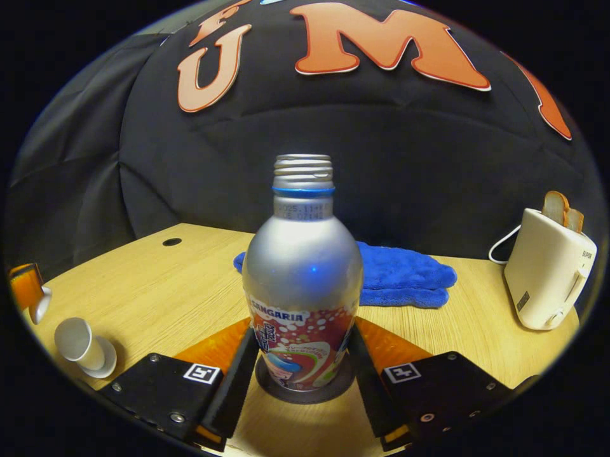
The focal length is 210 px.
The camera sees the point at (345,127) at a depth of 28 cm.
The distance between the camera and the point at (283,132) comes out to 33 cm.
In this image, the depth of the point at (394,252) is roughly 30 cm.
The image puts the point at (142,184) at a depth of 50 cm.
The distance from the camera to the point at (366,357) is 9 cm.
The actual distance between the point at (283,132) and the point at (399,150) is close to 20 cm.
